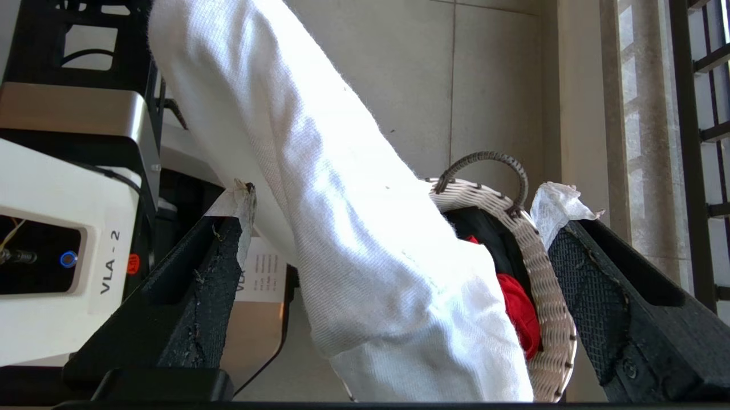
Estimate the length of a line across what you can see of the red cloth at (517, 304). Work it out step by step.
Actual span ≈ 12.2 cm
Edges: (505, 274), (537, 350)
Apparent span = √((537 − 505)² + (350 − 274)²) = 82 px
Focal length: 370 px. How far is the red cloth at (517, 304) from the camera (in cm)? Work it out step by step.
Depth = focal length × actual span ÷ apparent span = 370 × 12.2 ÷ 82 = 55.0 cm
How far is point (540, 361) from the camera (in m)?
0.564
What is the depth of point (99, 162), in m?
0.395
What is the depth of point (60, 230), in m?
0.393
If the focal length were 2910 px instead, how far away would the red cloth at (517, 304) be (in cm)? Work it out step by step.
Depth = focal length × actual span ÷ apparent span = 2910 × 12.2 ÷ 82 = 433.0 cm
